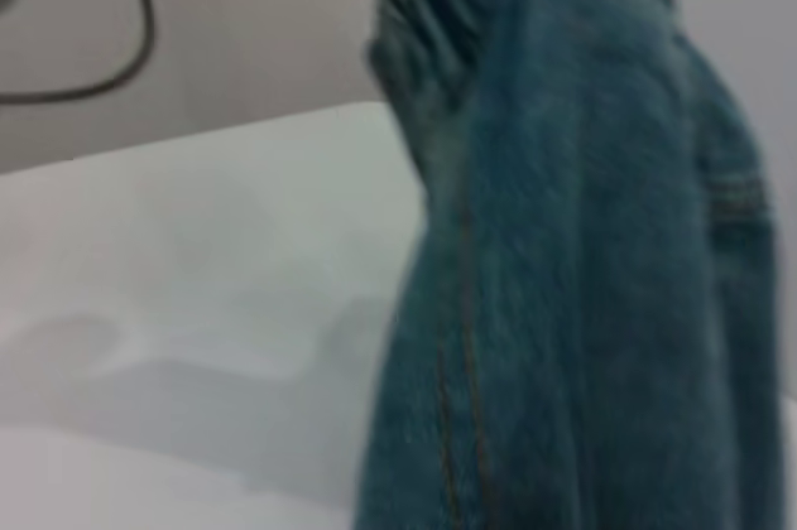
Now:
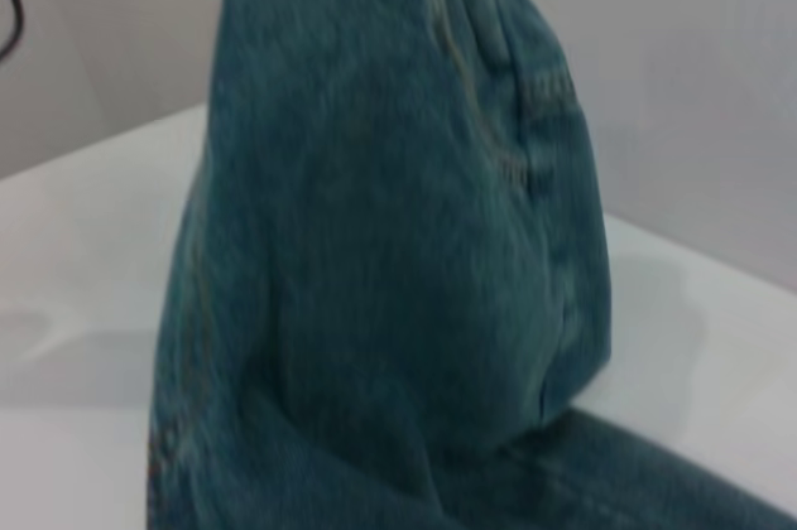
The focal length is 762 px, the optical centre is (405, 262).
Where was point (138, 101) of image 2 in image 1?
[237, 90]
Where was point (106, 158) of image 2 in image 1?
[200, 155]
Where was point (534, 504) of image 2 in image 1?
out of view
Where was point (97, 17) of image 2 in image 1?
[215, 0]
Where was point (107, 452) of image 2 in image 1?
[156, 504]
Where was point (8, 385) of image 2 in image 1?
[65, 398]
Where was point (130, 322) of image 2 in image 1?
[200, 351]
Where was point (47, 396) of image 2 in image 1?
[103, 421]
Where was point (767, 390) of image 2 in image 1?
out of view
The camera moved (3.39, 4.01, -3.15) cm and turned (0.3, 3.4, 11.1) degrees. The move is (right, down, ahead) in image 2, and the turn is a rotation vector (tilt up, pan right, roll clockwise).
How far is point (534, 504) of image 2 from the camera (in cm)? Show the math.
Match in image 1: out of view, so can't triangulate
Estimated depth ≈ 29.6 cm
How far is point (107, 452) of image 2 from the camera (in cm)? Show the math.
Match in image 1: (156, 504)
Lens distortion: small
Corrected for the turn = (156, 504) rotated by (-0.3, -3.4, -11.1) degrees = (158, 562)
Parallax in y = 562 - 452 = 110 px
Pixels from centre = 562 - 262 = 300 px
Depth = (focal length * move down - pixels from centre * move ahead) / parallax = (762 * 4.01 - 300 * (-3.15)) / 110 = (3055.62 - (-945)) / 110 = 4000.62 / 110 = 36.4 cm
